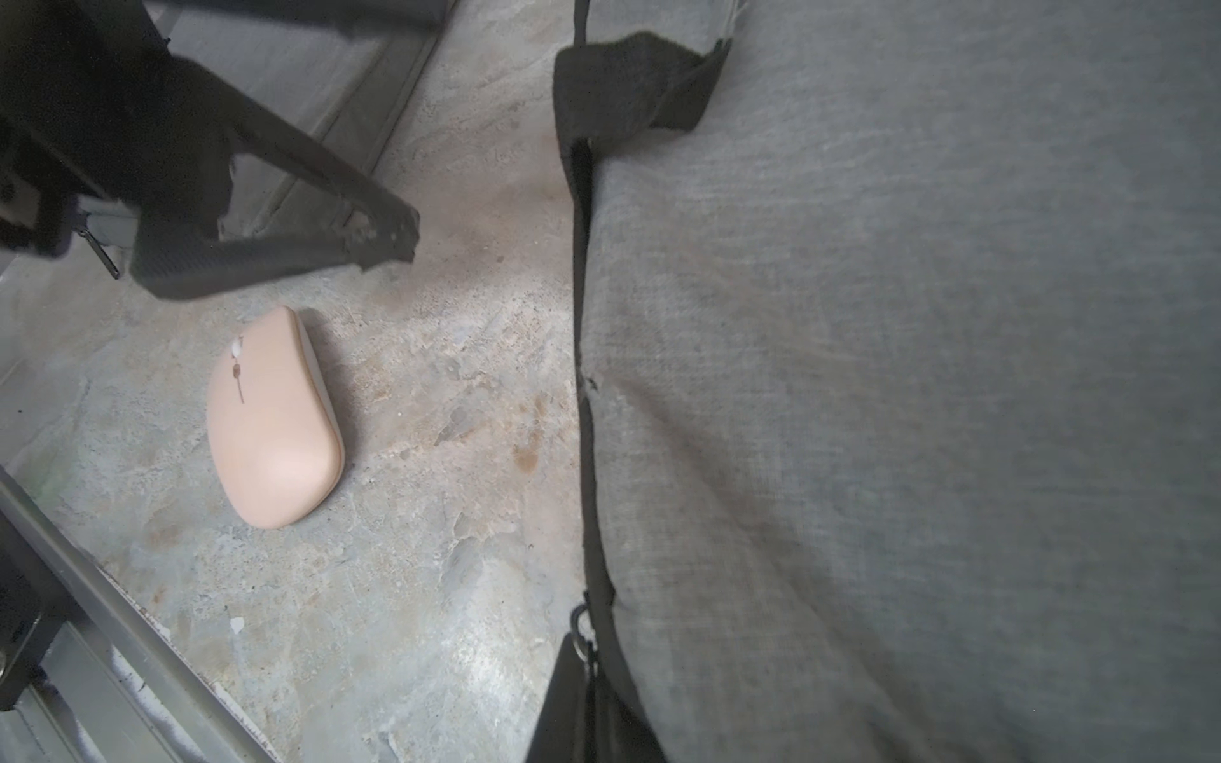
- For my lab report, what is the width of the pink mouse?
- 6.0 centimeters
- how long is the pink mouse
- 9.5 centimeters
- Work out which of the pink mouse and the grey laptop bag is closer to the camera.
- the grey laptop bag
